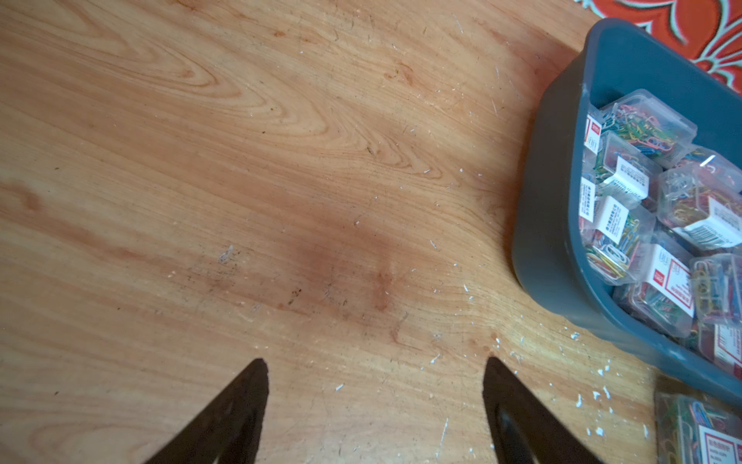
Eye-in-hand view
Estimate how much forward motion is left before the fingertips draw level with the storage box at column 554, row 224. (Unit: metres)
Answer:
0.079 metres.
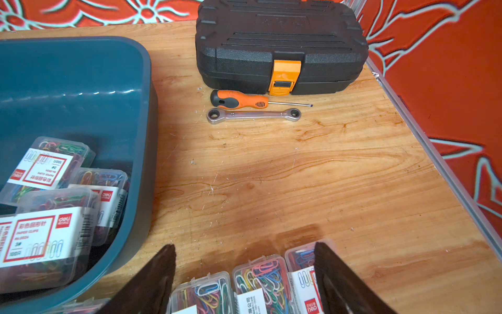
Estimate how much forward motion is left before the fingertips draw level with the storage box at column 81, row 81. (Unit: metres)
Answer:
0.187 metres.
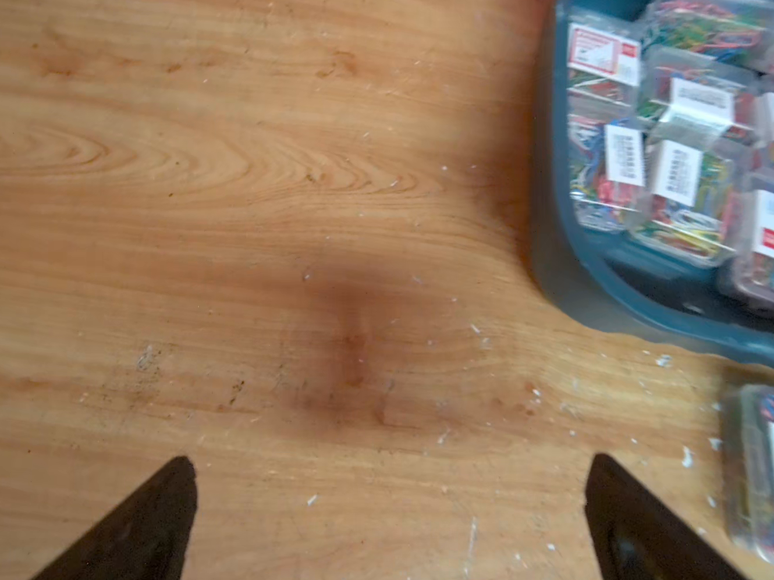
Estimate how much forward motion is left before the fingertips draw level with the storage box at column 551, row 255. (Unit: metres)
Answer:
0.096 metres.
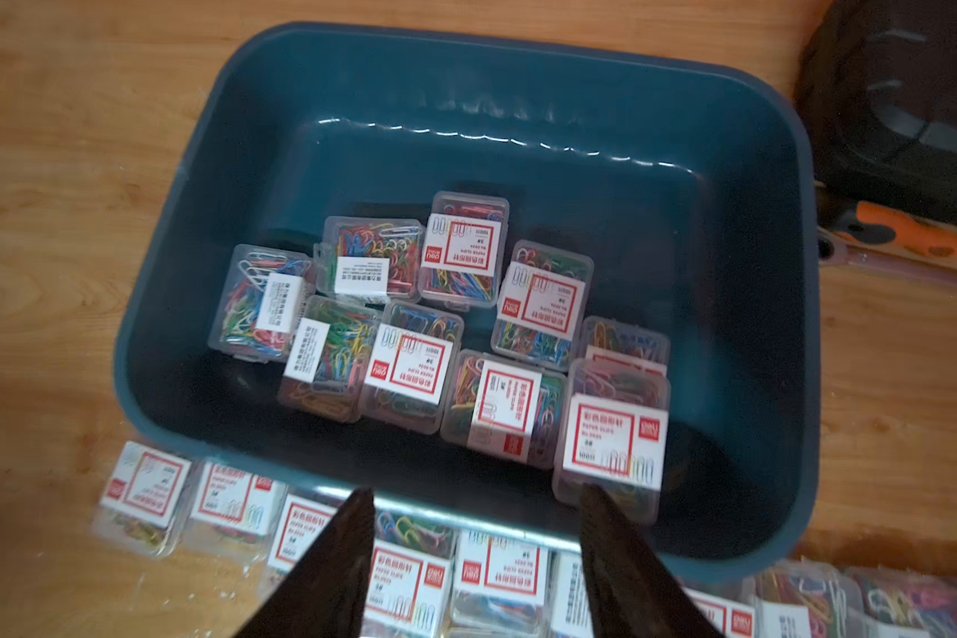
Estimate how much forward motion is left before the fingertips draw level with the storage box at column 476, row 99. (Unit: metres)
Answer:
0.230 metres.
